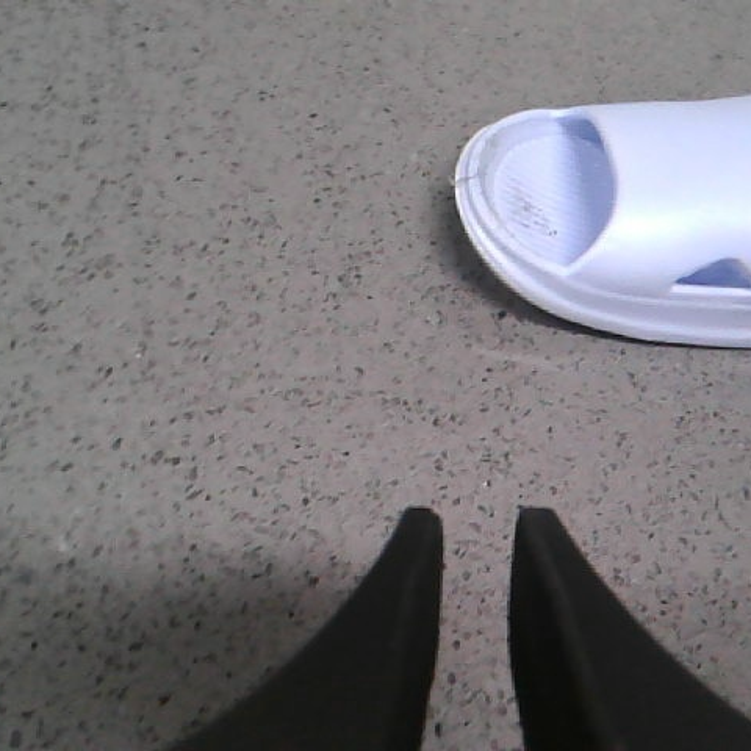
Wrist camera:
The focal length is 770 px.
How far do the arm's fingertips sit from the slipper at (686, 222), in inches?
6.6
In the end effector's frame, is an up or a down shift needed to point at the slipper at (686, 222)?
up
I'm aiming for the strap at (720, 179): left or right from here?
right
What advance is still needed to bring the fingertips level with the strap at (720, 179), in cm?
16.4
